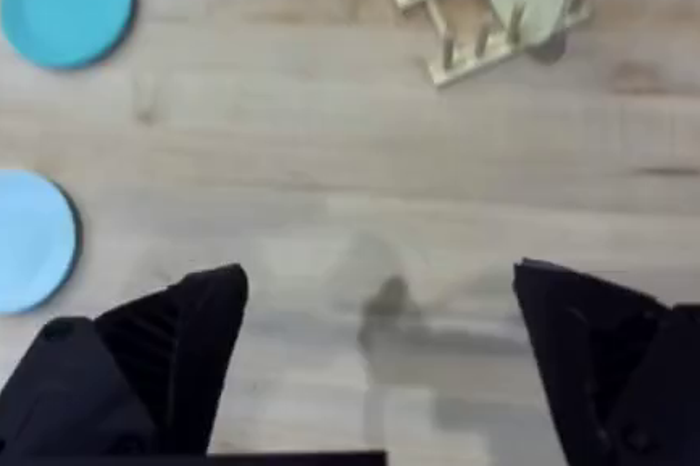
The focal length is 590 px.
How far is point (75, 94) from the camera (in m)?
0.483
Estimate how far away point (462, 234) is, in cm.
43.9
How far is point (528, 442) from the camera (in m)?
0.420
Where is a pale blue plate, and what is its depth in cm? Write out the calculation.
Pixel: (5, 255)
Endpoints: (7, 170), (7, 313)
Size in the image = 313 - 170 = 143 px
Physical size ≈ 11.5 cm
Depth = focal length * physical size / size in the image = 590 * 11.5 / 143 = 47.4 cm
